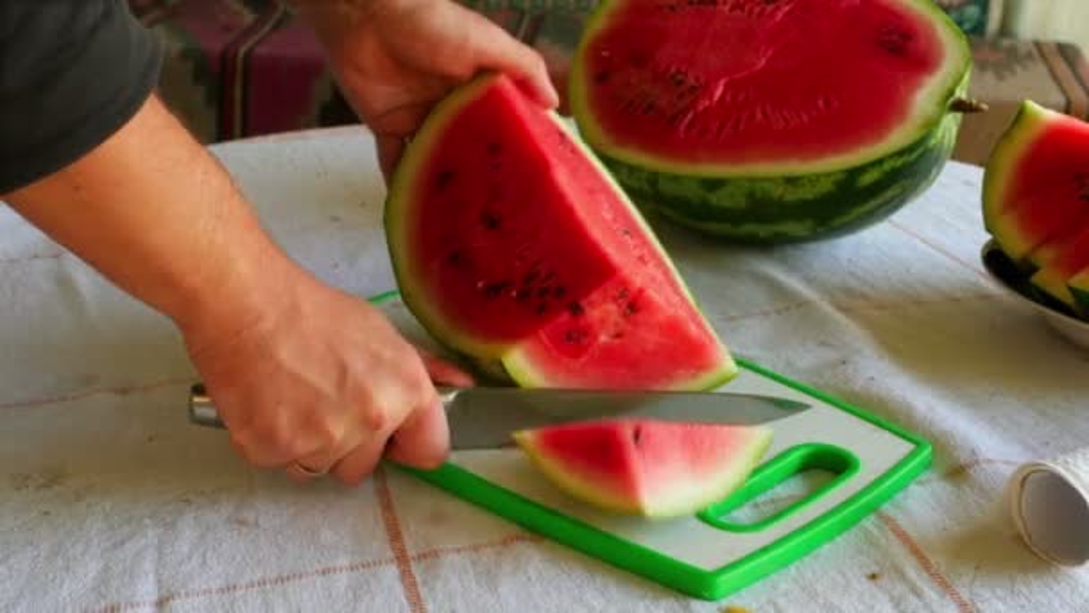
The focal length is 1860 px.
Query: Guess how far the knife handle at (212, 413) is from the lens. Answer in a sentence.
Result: In camera coordinates, the knife handle at (212, 413) has a depth of 916 millimeters.
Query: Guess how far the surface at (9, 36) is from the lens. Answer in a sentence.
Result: In camera coordinates, the surface at (9, 36) has a depth of 764 millimeters.
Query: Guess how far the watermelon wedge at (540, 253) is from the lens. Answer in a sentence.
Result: In camera coordinates, the watermelon wedge at (540, 253) has a depth of 1017 millimeters.
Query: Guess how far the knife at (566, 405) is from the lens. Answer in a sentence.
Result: In camera coordinates, the knife at (566, 405) has a depth of 966 millimeters.
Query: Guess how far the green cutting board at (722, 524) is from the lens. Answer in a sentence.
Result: In camera coordinates, the green cutting board at (722, 524) has a depth of 909 millimeters.
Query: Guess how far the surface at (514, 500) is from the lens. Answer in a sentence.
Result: In camera coordinates, the surface at (514, 500) has a depth of 921 millimeters.
